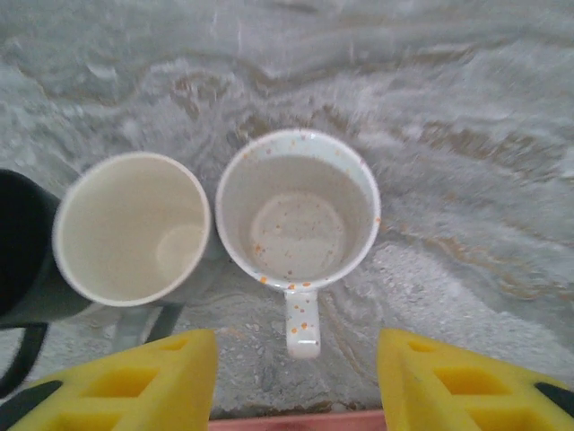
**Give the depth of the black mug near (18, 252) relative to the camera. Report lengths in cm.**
Around 23.7 cm.

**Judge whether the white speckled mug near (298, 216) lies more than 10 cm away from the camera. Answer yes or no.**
Yes

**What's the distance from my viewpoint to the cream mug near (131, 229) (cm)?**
Around 23.4 cm.

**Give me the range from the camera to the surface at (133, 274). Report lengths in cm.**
About 22.9 cm.

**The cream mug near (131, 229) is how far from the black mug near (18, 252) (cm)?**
Just about 8.1 cm.

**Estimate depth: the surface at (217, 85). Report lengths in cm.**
Roughly 32.1 cm.

